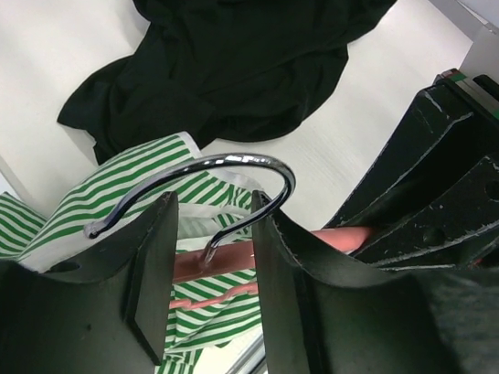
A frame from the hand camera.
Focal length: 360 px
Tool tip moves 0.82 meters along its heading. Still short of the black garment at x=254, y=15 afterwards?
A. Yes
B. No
B
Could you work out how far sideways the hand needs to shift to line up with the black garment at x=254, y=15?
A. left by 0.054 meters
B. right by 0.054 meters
B
